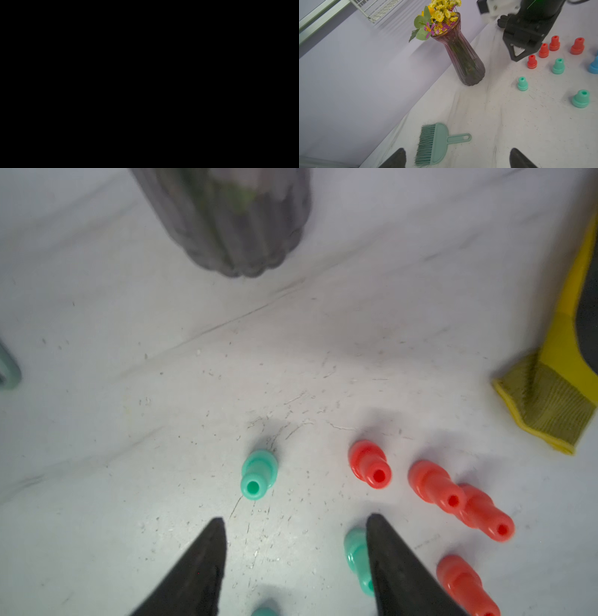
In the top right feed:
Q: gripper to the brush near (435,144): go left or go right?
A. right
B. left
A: B. left
